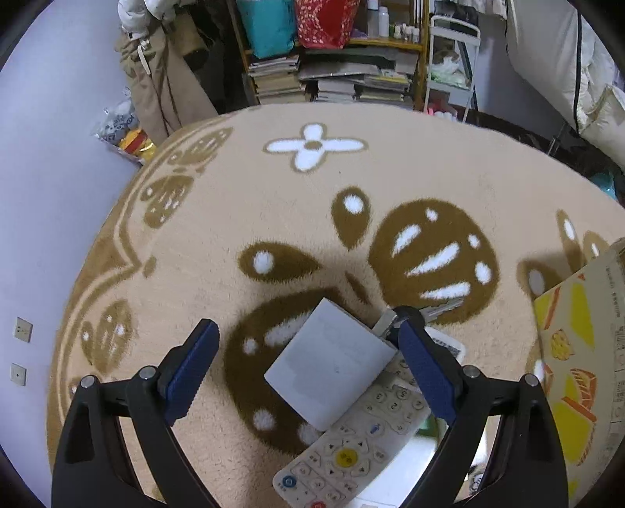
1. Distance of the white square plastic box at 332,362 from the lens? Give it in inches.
4.6 in
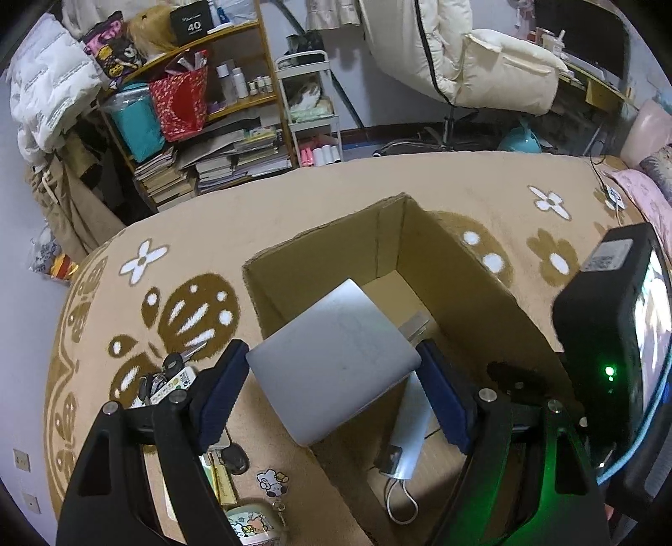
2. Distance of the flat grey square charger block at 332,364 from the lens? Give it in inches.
4.0 in
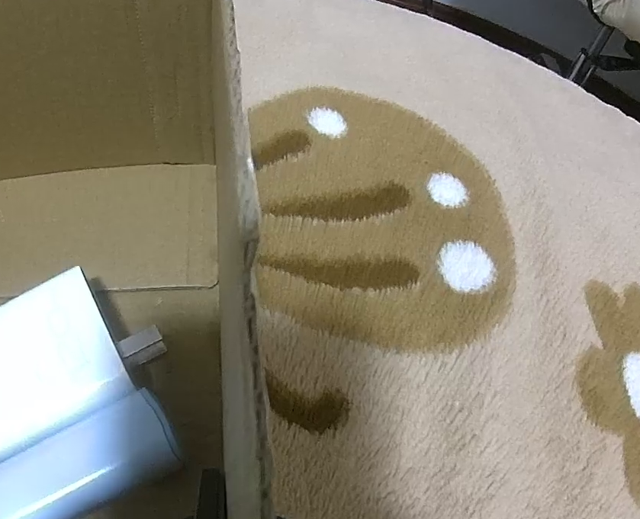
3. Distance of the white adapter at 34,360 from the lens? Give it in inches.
5.2 in
